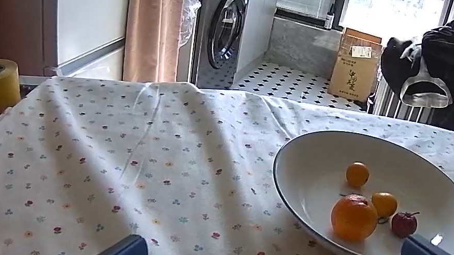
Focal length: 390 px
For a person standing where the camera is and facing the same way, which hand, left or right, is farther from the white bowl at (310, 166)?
left

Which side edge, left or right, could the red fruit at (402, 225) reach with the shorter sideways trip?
right

